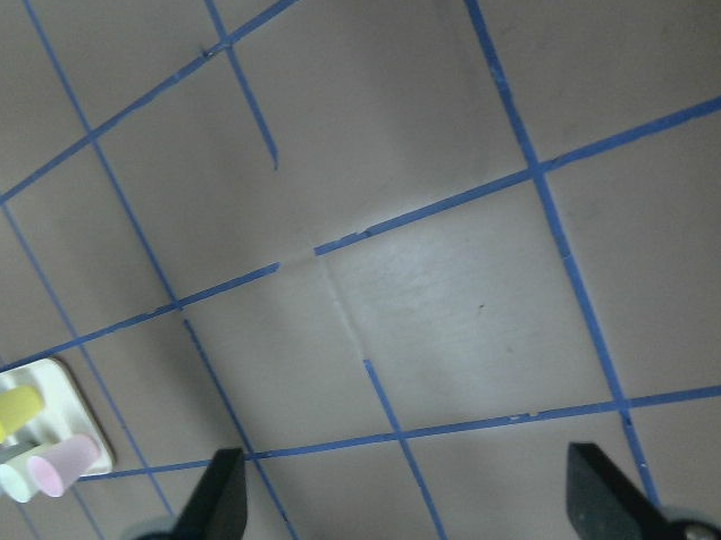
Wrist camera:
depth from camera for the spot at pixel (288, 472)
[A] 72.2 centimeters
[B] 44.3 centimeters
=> A
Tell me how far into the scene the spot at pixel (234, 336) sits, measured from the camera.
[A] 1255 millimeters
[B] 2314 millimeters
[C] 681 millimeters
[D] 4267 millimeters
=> C
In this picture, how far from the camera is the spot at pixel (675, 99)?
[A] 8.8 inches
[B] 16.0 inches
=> B
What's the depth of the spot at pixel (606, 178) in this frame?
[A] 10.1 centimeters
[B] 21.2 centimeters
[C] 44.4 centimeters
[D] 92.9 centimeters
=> C
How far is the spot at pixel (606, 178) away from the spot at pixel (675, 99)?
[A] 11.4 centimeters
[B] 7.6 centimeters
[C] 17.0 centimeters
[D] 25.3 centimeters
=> B
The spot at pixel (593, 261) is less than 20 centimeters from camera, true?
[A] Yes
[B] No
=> B
